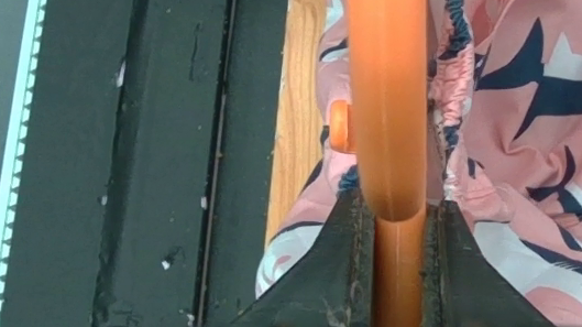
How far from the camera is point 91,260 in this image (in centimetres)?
46.7

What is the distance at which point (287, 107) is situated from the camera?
1.536ft

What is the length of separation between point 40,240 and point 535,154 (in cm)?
30.6

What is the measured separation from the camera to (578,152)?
38.4 centimetres

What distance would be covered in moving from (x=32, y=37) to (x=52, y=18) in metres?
0.018

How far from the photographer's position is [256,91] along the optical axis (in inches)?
18.78

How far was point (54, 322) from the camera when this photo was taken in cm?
46.5

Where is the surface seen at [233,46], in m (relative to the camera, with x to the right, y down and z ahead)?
(-0.036, -0.078, 0.482)

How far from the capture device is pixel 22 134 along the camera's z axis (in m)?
0.480

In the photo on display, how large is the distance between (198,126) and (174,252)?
81 millimetres

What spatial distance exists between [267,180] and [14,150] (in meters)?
0.159

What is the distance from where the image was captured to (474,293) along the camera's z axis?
0.294 ft

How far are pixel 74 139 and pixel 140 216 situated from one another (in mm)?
65

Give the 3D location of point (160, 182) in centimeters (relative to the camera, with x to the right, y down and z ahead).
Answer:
(-8.0, 1.1, 46.9)

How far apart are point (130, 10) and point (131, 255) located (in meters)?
0.158

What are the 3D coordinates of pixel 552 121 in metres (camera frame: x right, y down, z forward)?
(0.152, -0.024, 0.392)

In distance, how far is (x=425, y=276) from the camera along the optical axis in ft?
0.334

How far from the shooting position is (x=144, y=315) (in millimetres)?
461
